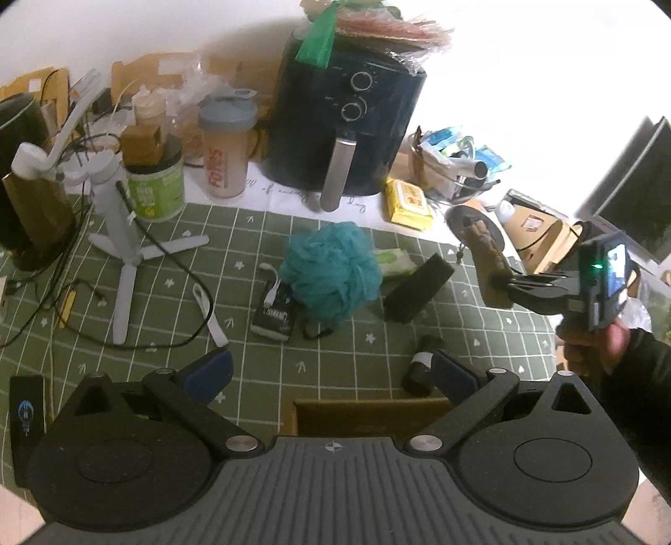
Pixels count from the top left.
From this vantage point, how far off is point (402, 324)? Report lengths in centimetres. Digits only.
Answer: 46
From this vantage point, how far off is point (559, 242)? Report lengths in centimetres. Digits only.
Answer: 58
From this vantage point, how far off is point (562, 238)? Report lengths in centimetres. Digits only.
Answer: 57
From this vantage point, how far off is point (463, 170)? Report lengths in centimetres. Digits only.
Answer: 52
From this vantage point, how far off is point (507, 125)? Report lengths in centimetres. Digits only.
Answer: 77
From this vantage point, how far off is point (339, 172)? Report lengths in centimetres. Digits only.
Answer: 47
